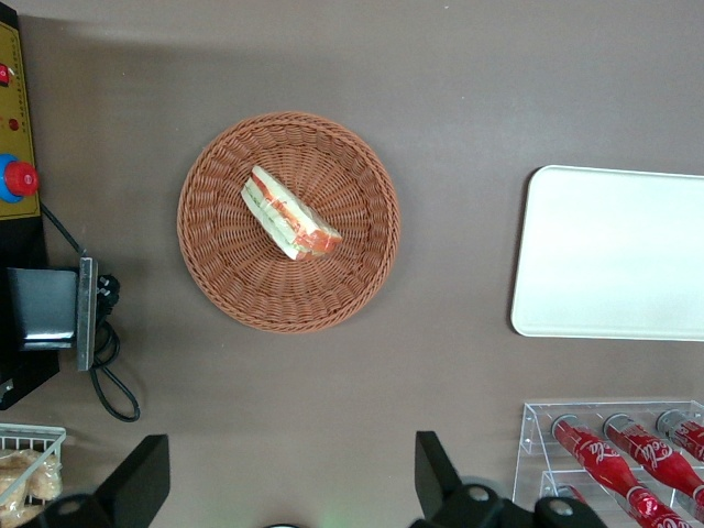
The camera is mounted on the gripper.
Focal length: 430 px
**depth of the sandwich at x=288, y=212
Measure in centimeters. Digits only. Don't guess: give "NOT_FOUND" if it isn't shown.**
51.2

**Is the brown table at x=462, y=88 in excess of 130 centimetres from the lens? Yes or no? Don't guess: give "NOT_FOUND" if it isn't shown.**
No

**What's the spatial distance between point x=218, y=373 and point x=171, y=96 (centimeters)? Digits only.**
40.6

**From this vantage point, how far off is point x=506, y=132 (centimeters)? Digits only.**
62.2

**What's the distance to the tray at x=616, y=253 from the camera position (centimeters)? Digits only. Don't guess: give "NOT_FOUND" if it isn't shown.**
66.8

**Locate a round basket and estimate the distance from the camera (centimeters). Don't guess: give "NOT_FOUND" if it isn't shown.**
x=220, y=275, 59.5 centimetres

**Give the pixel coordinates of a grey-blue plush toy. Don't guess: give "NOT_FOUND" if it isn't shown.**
NOT_FOUND

